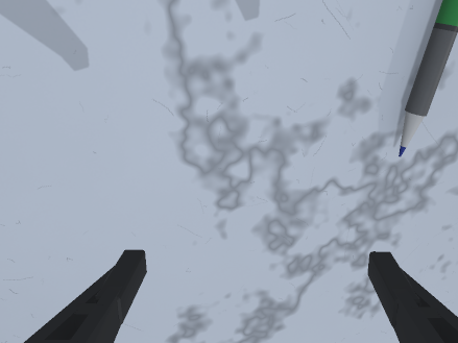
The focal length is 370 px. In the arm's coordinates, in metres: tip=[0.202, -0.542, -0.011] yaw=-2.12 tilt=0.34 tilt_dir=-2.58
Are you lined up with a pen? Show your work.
Pen: pixel (442, 37)
Spot straight below the gripper: (207, 151)
Error right in the picture ≈ 0.100 m
Error up in the picture ≈ 0.042 m
Picture right, in the arm's axes = (cos(yaw), sin(yaw)) = (cos(-2.12), sin(-2.12)) = (-0.522, -0.853)
Picture up, in the arm's axes = (-sin(yaw), cos(yaw)) = (0.853, -0.522)
Move = error right × picture right + error up × picture up = 0.100 × (-0.522, -0.853) + 0.042 × (0.853, -0.522) = (-0.016, -0.107) m
Target = tip + move = (0.202, -0.542) + (-0.016, -0.107) = (0.186, -0.649) m
Distance to move = √((-0.016)² + (-0.107)²) = 0.108 m
Lined up (within 0.02 m)? 0.108 ≥ 0.02, so no
